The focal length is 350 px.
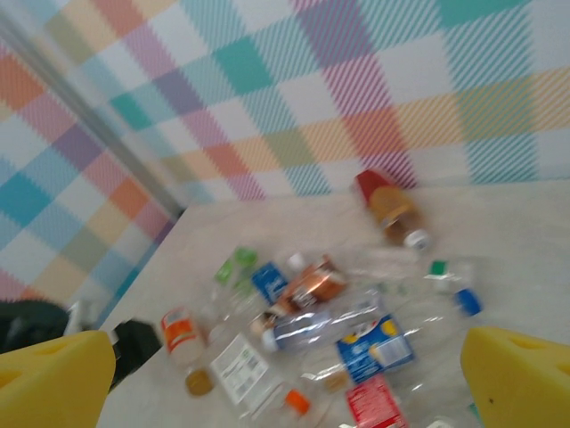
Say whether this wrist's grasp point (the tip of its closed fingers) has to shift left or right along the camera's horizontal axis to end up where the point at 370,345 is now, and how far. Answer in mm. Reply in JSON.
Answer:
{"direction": "right", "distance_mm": 102}

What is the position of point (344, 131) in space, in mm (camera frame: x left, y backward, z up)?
(-110, -608, 145)

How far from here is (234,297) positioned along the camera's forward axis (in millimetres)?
584

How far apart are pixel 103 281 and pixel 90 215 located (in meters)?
0.17

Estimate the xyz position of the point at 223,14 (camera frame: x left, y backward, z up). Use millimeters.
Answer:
(88, -531, 306)

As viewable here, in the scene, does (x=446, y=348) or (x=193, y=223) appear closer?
(x=446, y=348)

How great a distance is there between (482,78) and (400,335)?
0.35 metres

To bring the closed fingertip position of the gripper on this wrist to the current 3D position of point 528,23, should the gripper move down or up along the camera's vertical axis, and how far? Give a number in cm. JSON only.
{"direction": "up", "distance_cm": 25.3}

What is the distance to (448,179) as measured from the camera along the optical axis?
596mm

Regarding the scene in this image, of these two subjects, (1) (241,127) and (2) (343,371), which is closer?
(2) (343,371)

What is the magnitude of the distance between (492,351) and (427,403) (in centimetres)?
37.4

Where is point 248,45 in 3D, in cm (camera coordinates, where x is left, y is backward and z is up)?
(5.1, -55.2, 27.0)

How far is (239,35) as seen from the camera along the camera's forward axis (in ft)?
1.79

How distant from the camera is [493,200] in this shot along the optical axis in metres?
0.53

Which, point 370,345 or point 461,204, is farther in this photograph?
point 461,204

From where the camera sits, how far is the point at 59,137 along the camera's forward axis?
79.8cm

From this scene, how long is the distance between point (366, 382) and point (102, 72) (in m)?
0.76

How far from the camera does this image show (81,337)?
0.275 feet

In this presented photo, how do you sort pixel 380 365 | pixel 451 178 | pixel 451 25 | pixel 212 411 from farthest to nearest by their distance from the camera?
pixel 451 178, pixel 212 411, pixel 451 25, pixel 380 365

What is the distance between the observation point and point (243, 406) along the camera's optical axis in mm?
435

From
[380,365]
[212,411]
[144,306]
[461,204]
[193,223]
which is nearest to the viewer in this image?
[380,365]

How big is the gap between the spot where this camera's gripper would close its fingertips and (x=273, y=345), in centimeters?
42.5

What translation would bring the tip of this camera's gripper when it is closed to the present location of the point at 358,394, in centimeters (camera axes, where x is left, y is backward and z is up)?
(-8.1, -27.8, -15.6)

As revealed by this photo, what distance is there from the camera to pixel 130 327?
45.0cm

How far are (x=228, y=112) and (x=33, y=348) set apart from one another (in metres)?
0.65

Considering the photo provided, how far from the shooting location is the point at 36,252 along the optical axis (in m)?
0.75

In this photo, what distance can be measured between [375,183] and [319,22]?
0.850ft
